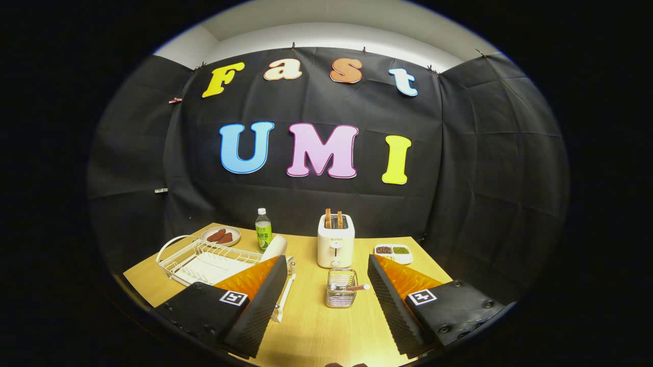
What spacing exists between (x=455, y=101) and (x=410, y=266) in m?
1.234

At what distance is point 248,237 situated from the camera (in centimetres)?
68.9

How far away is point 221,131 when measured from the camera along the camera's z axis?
72.5 cm

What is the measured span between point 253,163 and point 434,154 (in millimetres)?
1047

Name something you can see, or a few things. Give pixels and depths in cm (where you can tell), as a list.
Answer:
- cream plate (275, 247)
- green bottle (263, 230): 55.1 cm
- white wire dish rack (204, 259)
- white toaster (335, 247): 47.4 cm
- small wire basket (340, 288)
- wooden table (306, 326)

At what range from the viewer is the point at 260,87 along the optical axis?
71.9cm

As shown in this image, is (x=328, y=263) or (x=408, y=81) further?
(x=408, y=81)

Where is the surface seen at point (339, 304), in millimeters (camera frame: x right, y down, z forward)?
(22, 318, 316)

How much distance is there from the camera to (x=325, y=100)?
0.768 metres

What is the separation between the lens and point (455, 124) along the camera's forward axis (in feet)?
2.586

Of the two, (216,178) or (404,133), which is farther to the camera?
(404,133)

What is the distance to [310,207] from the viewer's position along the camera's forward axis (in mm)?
823

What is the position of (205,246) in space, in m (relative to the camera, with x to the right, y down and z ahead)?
(-0.521, 0.271, 0.513)

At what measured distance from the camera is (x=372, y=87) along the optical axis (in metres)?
0.793

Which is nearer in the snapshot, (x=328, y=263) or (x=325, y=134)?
(x=328, y=263)

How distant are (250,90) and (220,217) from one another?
880 mm

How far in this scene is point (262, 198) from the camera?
31.62 inches
